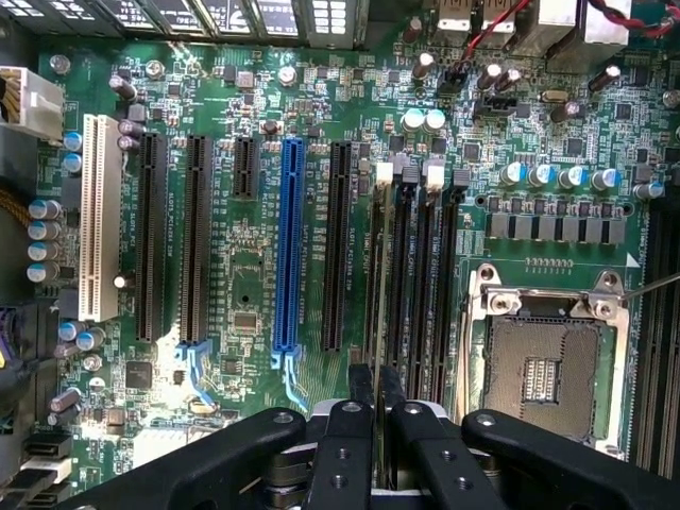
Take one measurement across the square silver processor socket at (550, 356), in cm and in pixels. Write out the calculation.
Physical size ~ 7.7 cm
Endpoints: (459, 350), (626, 362)
Size in the image = sqrt((626 - 459)**2 + (362 - 350)**2) = 167 px
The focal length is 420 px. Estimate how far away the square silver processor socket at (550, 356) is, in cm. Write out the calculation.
Distance = focal length * physical size / size in the image = 420 * 7.7 / 167 = 19.4 cm
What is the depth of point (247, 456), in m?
0.09
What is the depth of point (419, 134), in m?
0.18
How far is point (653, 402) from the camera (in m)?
0.19
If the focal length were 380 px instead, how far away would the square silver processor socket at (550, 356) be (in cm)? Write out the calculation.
Distance = focal length * physical size / size in the image = 380 * 7.7 / 167 = 17.5 cm
